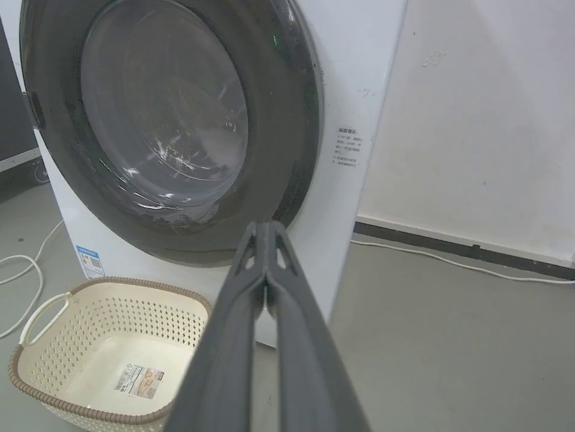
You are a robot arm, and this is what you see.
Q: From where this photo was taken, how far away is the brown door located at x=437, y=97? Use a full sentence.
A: I don't see the brown door anywhere in the frame.
Q: Estimate the distance that separates the surface at x=553, y=66 and the surface at x=395, y=265. Tell me briefly.
A: About 0.615 m.
Q: Find the washing machine door. Give the pixel, then the depth in metres.
A: x=165, y=126, 0.475 m
